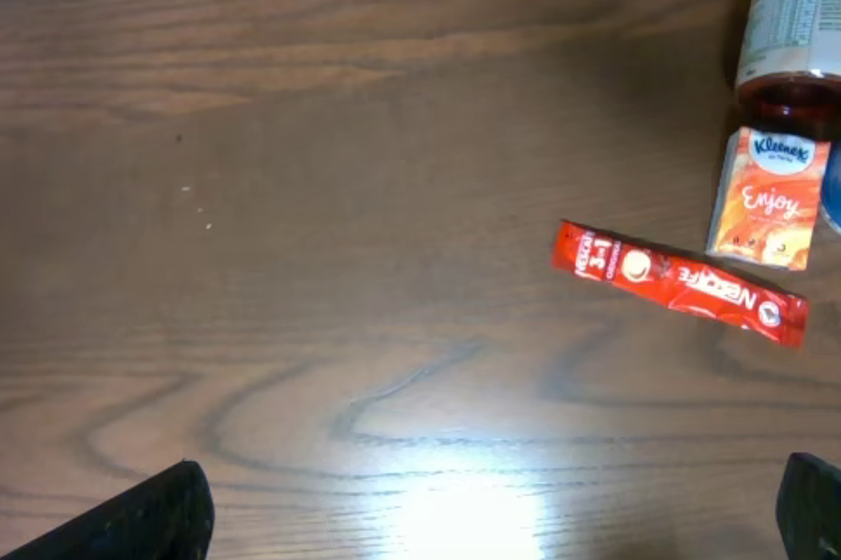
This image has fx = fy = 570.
Would the gripper still be short of the packet @ (x=769, y=195) after advancing 0.2 m in the direction it points?
Options: Yes | No

Yes

What's the left-right separation from the fingertips to the packet @ (x=769, y=195)?
Options: 0.16 m to the left | 0.16 m to the right

0.16 m to the right

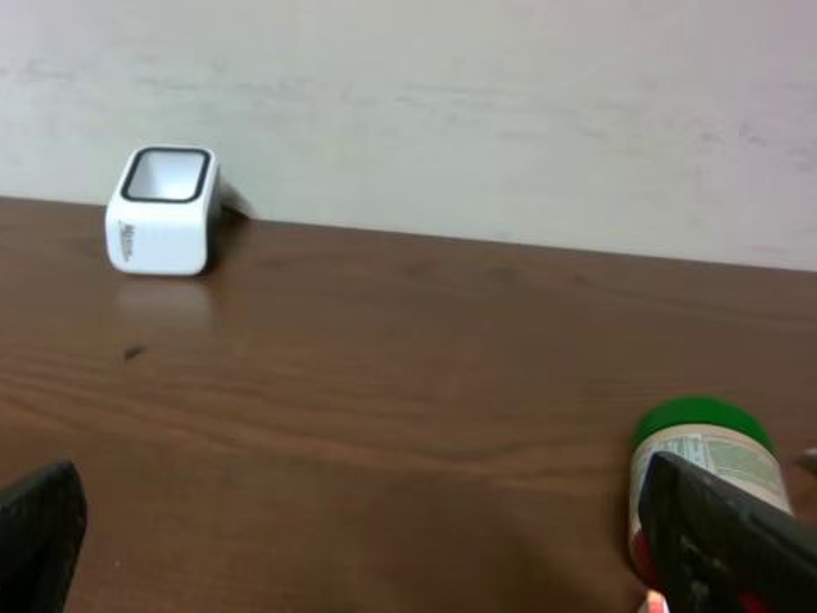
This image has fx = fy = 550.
Would the gripper still be short of the green-lidded jar @ (x=700, y=428) after advancing 0.06 m in the direction it points?
Options: Yes | No

Yes

What's the left-right separation from the fingertips to the green-lidded jar @ (x=700, y=428)?
Options: 0.17 m to the left | 0.17 m to the right

0.17 m to the right

